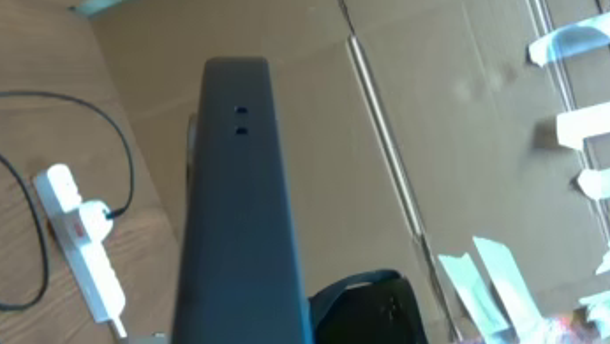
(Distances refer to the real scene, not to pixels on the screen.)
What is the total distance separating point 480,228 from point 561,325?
0.789 feet

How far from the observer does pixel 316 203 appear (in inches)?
42.60

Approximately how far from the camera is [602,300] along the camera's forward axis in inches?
43.52

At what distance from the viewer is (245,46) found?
1040mm

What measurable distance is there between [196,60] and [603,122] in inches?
28.43

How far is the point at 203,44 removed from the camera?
1041 mm

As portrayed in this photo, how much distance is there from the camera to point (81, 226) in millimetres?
663

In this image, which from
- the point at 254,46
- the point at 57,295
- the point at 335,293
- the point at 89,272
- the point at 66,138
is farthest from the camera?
the point at 254,46

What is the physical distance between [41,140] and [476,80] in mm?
729

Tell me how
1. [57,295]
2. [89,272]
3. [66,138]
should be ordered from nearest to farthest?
[57,295] → [89,272] → [66,138]

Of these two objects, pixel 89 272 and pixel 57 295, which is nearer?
pixel 57 295

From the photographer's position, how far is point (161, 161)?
107.8 centimetres

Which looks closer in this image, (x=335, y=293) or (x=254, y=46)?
(x=335, y=293)

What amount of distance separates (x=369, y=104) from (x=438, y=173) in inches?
6.93

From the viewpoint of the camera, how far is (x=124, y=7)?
1.036 m

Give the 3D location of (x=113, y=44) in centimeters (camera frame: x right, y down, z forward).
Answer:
(-36.1, -23.9, 104.7)

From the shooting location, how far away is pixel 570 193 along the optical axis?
1074 millimetres

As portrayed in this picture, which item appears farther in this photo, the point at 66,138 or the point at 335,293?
the point at 66,138

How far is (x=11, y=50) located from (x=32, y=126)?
0.107m

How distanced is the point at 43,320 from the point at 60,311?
0.133ft

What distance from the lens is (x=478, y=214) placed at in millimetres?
1082

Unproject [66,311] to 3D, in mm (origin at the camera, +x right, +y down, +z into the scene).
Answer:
(-283, 165, 646)

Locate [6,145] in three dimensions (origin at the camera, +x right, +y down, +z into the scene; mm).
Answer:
(-353, -32, 640)
